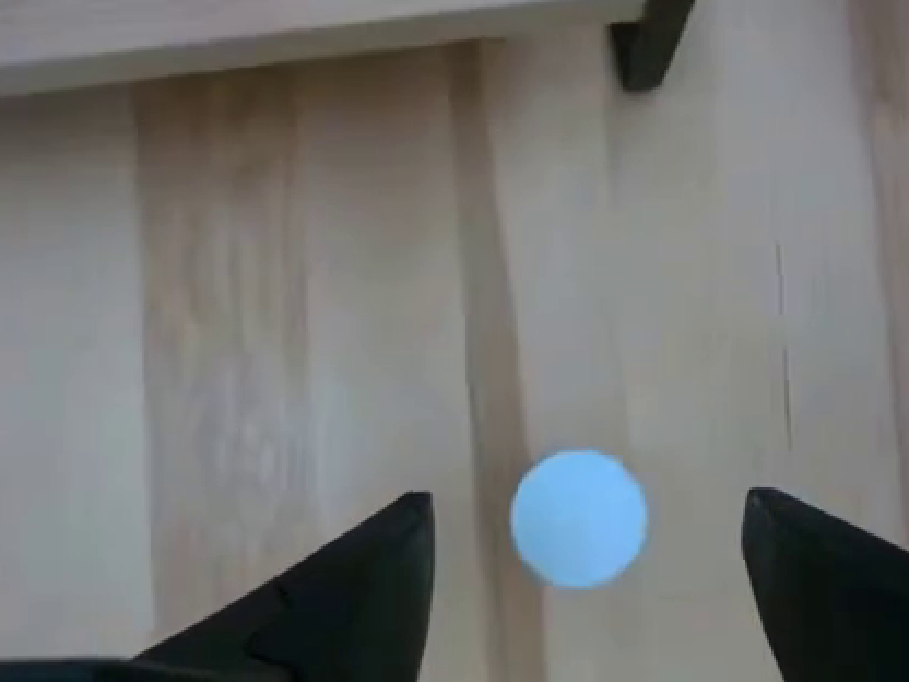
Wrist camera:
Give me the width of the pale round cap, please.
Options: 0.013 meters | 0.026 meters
0.026 meters
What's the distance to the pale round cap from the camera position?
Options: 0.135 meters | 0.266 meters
0.135 meters
